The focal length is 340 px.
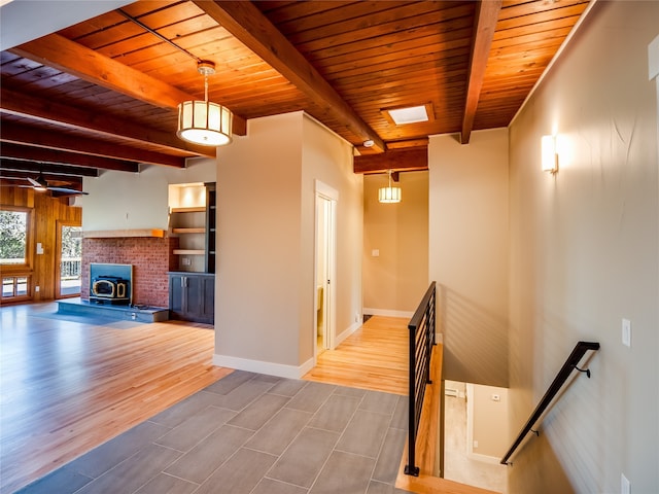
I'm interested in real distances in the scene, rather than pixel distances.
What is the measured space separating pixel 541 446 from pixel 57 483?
353 cm

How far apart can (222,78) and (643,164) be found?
2.93 metres

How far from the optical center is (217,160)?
4.07m

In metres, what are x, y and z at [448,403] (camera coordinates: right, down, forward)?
(2.43, 3.21, 6.92)

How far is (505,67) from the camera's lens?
276 centimetres

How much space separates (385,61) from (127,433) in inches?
138

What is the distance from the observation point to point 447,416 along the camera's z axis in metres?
6.79

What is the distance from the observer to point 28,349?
15.2 feet

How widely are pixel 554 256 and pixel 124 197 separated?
7667mm

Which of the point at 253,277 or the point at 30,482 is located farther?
the point at 253,277

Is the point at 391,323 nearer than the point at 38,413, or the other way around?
the point at 38,413

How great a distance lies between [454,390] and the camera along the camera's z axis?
23.1ft

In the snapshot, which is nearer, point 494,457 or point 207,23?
point 207,23

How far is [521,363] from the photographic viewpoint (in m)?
3.60

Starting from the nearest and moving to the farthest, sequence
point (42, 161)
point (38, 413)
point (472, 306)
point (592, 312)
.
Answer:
point (592, 312)
point (38, 413)
point (472, 306)
point (42, 161)

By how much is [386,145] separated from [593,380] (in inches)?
163

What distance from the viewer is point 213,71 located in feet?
8.86

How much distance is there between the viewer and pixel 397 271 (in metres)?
6.86

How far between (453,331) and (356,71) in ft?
11.1

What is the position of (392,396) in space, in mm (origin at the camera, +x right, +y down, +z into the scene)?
(614, 1452, 3275)

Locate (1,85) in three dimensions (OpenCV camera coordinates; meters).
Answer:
(-2.92, -1.43, 3.01)

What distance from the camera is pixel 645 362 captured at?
1450 millimetres

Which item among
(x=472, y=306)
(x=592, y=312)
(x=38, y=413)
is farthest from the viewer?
(x=472, y=306)
